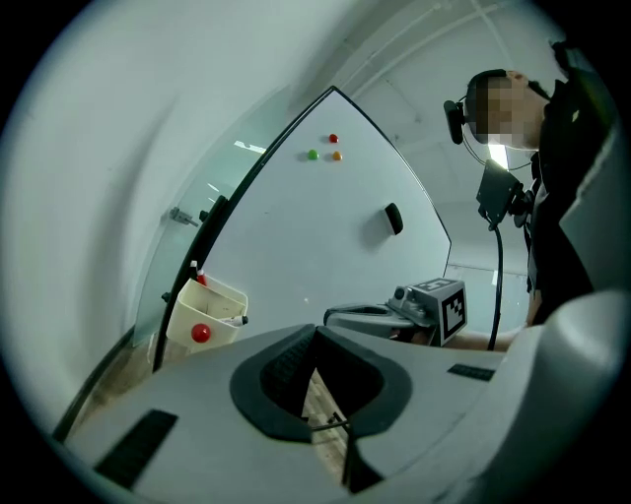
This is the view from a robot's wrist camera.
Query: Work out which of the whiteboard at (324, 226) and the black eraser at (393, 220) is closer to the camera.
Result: whiteboard
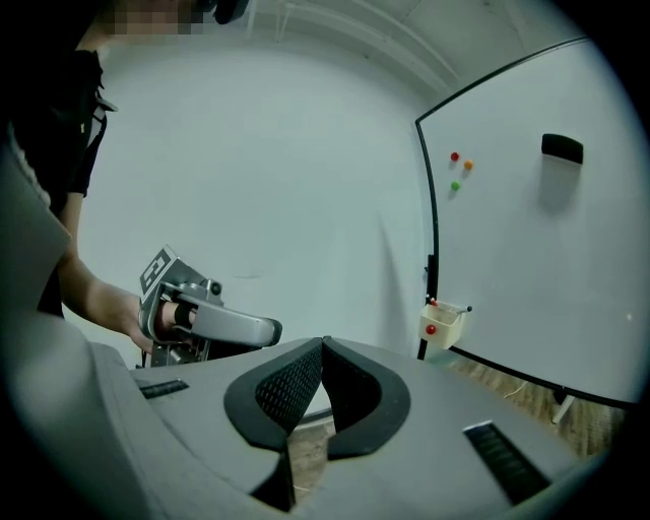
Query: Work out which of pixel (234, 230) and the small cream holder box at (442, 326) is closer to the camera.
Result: small cream holder box at (442, 326)
